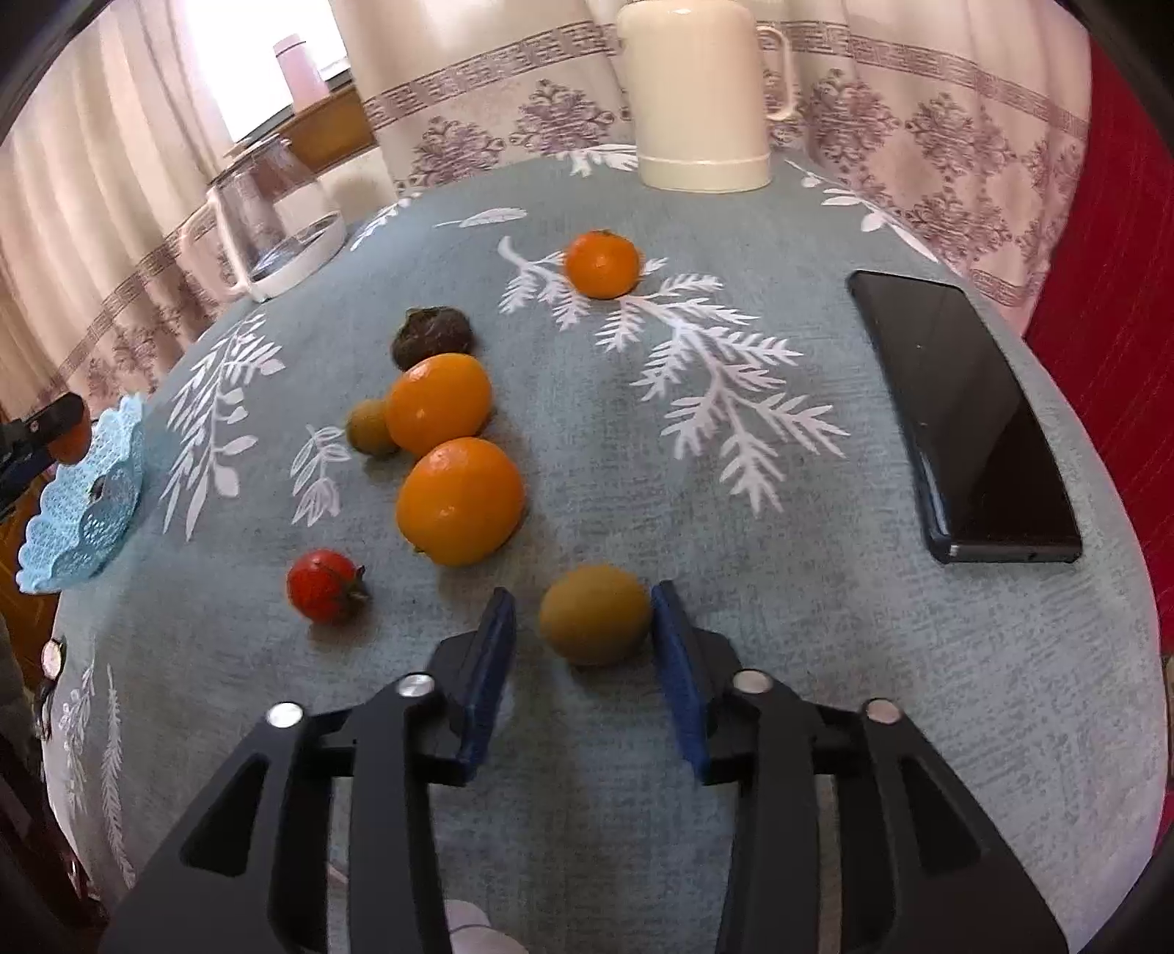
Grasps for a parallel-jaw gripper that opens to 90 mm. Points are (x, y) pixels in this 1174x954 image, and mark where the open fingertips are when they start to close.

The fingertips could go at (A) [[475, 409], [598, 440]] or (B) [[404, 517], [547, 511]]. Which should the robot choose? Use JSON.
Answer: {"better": "B", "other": "misses"}

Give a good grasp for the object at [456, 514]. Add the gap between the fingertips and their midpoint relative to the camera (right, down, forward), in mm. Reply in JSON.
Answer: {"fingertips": [[372, 597], [560, 433]], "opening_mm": 86, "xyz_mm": [-39, 10, 146]}

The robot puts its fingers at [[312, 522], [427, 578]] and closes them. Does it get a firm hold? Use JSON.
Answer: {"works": false, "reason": "slips"}

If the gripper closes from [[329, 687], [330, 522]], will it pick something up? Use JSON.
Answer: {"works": true}

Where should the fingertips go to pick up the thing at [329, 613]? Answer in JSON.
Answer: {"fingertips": [[305, 650], [370, 537]]}

